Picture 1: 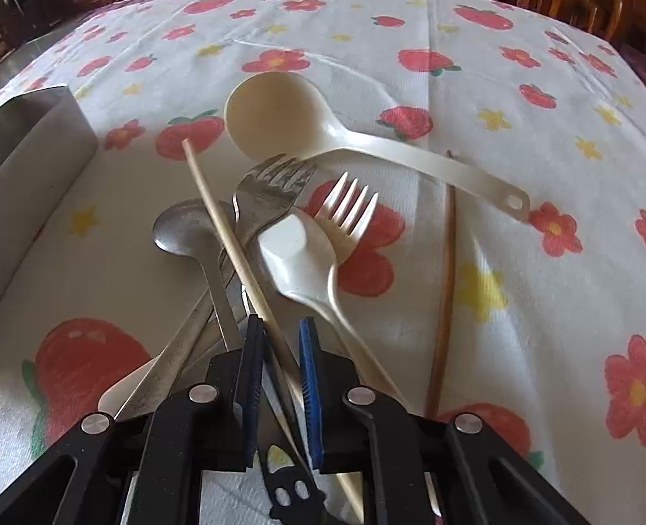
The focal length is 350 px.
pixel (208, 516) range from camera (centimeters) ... 9.8
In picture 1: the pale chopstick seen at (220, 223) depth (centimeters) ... 14.4
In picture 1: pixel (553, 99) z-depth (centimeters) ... 22.0
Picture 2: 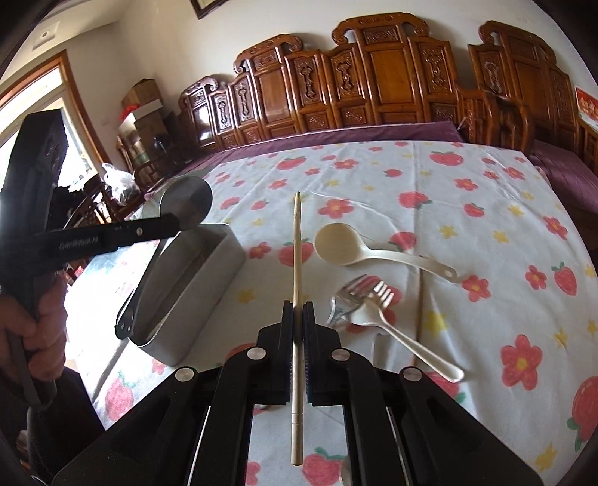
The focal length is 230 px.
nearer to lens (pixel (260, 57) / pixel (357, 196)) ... pixel (357, 196)
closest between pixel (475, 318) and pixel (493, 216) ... pixel (475, 318)
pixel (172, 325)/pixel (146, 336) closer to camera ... pixel (172, 325)
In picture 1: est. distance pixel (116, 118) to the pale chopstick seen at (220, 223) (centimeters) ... 18.1
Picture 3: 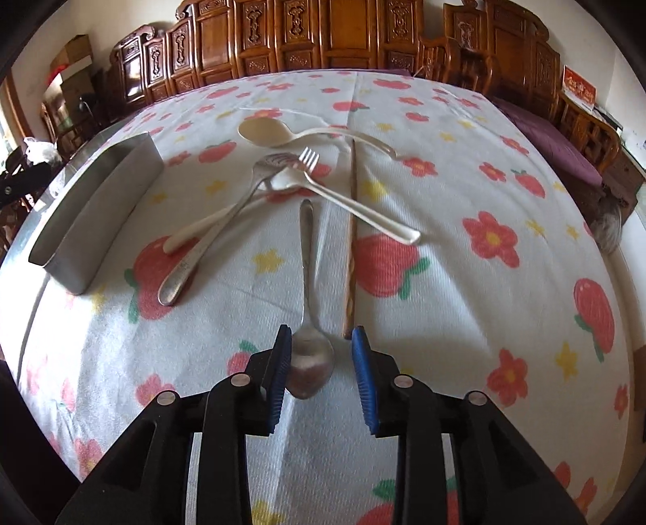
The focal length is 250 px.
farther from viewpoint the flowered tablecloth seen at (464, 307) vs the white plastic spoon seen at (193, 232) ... white plastic spoon
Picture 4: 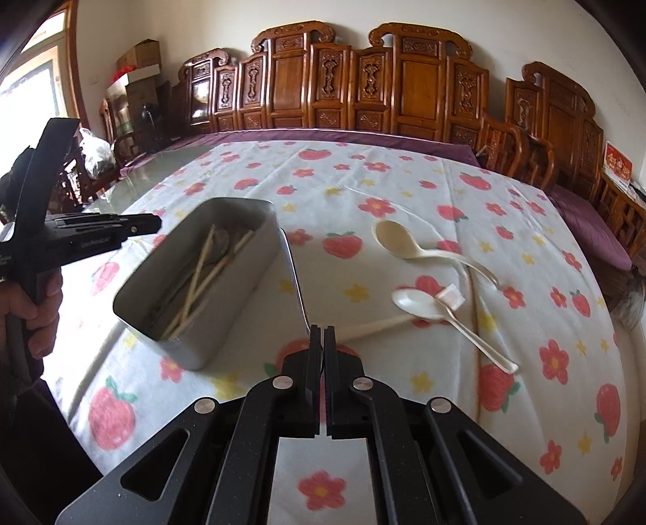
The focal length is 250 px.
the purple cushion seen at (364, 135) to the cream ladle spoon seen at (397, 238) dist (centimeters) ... 93.2
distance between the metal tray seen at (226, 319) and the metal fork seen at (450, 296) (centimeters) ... 21.9
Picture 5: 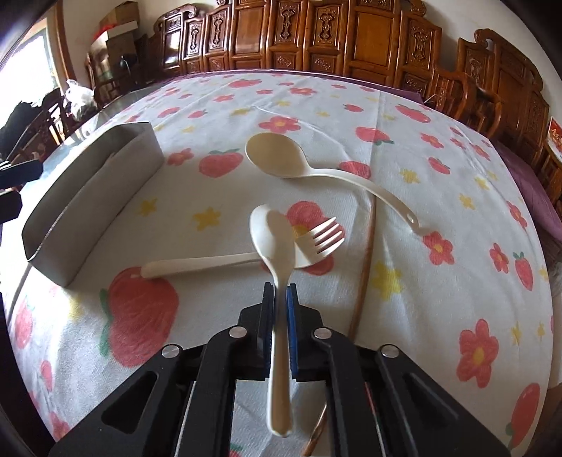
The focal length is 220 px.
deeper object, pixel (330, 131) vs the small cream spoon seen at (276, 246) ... pixel (330, 131)
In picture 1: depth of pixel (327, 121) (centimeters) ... 18.0
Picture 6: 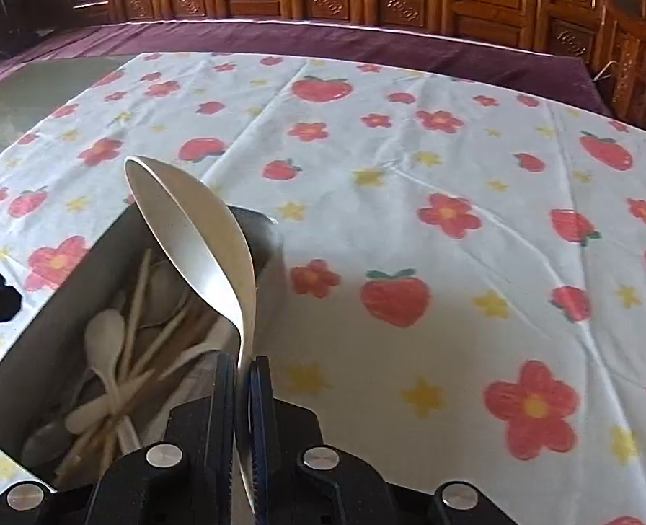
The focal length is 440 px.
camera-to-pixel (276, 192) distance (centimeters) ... 39.2
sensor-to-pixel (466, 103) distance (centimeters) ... 52.4
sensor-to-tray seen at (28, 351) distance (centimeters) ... 22.0
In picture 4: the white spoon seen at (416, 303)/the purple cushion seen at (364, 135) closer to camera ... white spoon
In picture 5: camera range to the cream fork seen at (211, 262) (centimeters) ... 14.5
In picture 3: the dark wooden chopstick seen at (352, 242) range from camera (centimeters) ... 16.7
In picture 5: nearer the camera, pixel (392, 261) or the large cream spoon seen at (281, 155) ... pixel (392, 261)
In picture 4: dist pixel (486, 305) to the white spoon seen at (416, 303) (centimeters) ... 9.5
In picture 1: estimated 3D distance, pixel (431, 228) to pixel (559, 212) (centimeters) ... 8.4
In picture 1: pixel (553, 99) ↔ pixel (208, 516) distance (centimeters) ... 34.7
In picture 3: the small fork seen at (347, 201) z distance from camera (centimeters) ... 18.2
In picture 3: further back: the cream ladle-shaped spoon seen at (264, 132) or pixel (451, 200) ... cream ladle-shaped spoon seen at (264, 132)
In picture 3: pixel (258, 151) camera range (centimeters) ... 24.2
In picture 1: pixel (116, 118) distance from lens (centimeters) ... 23.1
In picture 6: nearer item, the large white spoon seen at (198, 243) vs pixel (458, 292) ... large white spoon seen at (198, 243)
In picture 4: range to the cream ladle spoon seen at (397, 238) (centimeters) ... 28.8
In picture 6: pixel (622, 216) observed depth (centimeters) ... 37.7
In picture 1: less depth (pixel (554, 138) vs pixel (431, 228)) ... pixel (431, 228)
